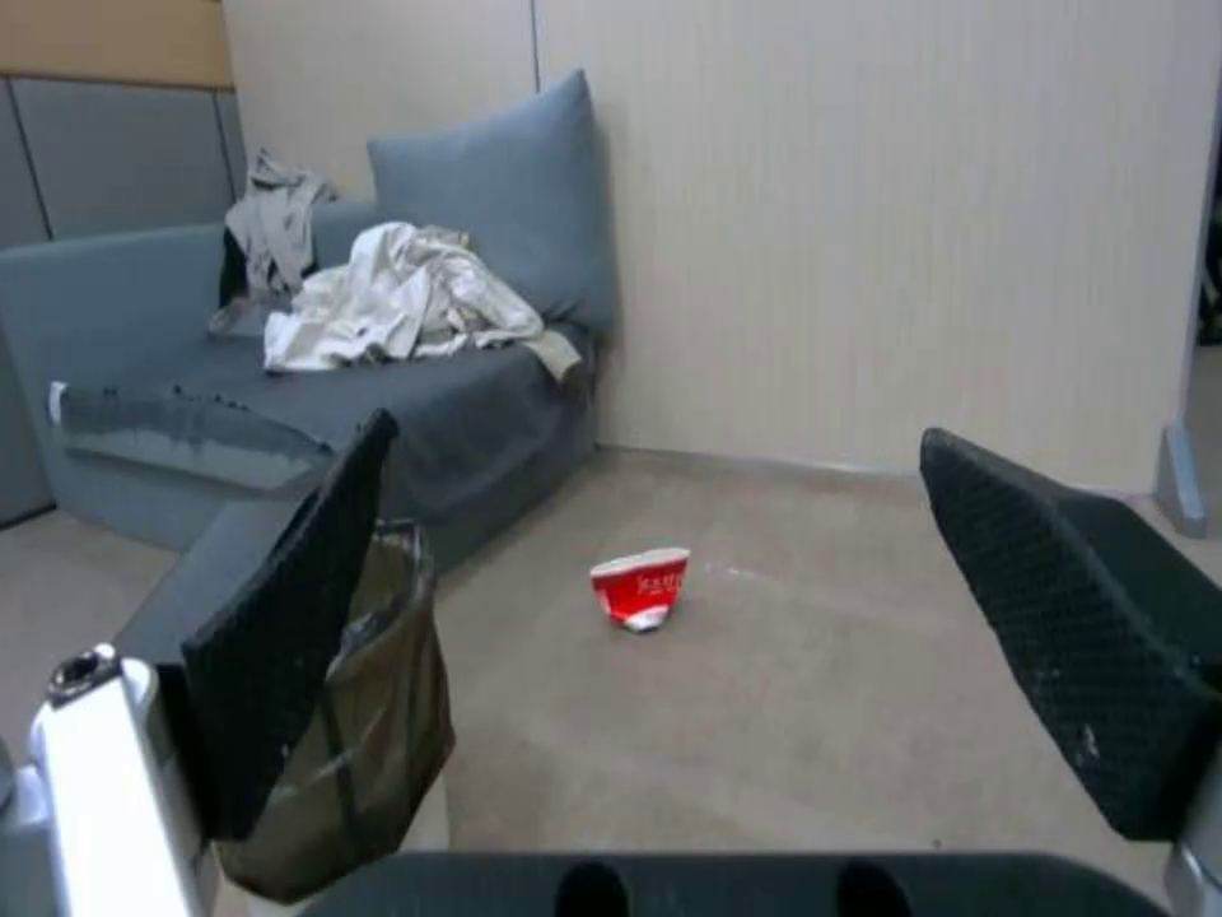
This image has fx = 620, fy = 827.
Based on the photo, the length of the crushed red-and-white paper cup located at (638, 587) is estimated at 0.134 meters.
